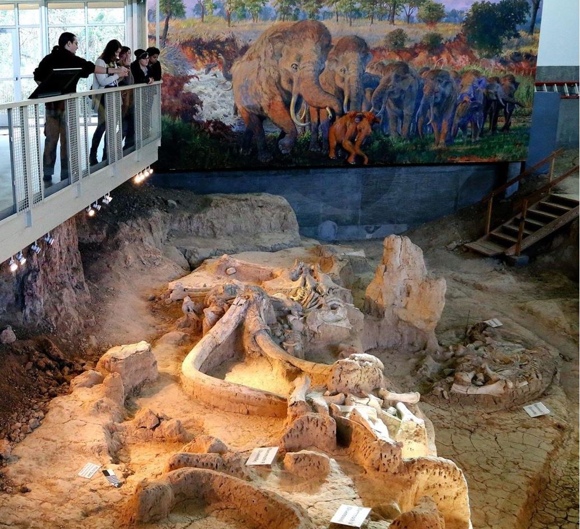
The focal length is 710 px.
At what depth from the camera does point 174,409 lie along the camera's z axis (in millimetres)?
8391

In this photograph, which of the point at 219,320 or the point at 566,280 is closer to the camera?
the point at 219,320

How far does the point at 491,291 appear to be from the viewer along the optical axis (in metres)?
14.7

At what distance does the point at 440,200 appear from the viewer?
60.5 ft

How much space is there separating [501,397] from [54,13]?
33.7ft

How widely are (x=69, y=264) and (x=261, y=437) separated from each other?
15.8 feet

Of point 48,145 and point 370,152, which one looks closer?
point 48,145

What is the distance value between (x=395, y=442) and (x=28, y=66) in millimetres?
9696

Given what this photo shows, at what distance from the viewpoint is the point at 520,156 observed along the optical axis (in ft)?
60.4

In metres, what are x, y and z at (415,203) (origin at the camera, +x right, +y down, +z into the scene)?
(3.23, -1.58, 18.33)

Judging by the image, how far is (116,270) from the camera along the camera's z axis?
12.3 m

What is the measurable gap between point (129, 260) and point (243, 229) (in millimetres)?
3457

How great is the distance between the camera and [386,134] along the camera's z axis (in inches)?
687

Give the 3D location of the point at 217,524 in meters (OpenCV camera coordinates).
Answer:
(-0.60, 2.17, 5.95)

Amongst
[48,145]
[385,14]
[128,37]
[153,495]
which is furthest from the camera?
[385,14]

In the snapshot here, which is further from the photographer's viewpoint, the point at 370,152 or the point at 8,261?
the point at 370,152

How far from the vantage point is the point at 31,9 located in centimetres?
1287

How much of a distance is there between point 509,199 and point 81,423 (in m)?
13.7

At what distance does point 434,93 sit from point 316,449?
12.3 meters

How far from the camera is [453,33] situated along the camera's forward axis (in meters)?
17.2

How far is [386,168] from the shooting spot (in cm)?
1784

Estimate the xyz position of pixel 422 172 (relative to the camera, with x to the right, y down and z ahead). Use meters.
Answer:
(3.38, -2.33, 18.14)

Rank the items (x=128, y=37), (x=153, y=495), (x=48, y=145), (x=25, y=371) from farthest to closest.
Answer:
(x=128, y=37) > (x=25, y=371) > (x=48, y=145) > (x=153, y=495)
